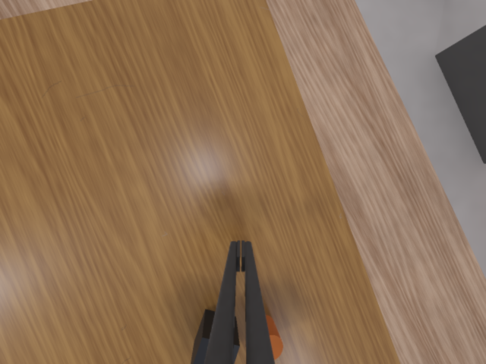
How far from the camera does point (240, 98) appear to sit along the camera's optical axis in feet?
0.516

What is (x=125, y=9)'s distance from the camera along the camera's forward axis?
14.5 cm

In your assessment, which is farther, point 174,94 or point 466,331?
point 466,331

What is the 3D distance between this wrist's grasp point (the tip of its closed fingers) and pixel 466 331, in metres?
0.274

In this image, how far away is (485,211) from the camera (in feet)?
3.553

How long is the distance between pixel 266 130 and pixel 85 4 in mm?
181

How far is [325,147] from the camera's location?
0.551 feet

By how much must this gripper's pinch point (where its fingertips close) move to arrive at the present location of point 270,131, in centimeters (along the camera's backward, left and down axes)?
(-3.3, -2.7, -9.6)

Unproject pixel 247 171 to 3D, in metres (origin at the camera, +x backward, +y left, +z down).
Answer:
(-0.157, -0.004, -0.010)

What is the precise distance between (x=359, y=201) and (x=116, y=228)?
22.2 centimetres

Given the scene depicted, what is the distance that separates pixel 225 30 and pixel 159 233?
0.189m

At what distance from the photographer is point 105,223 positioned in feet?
0.459

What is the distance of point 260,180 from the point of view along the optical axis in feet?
0.519

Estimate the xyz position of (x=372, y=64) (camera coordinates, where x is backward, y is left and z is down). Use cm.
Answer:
(-17.7, -13.2, -12.0)

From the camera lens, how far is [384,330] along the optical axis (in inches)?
6.79

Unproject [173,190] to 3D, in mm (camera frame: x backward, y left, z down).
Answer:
(-148, 59, 7)

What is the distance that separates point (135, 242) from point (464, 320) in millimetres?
345

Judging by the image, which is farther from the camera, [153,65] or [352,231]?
[352,231]

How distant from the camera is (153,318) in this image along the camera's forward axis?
0.471 feet

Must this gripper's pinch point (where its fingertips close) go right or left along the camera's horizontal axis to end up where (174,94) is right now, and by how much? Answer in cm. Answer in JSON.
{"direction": "left", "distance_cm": 5.8}

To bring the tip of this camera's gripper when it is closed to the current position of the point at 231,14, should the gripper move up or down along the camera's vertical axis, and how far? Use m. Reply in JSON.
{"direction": "up", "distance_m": 0.202}

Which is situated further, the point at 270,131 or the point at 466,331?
the point at 466,331

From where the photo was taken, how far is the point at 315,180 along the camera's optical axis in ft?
0.543

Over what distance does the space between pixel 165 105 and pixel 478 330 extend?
398 millimetres

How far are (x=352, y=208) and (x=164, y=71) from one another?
8.49 inches
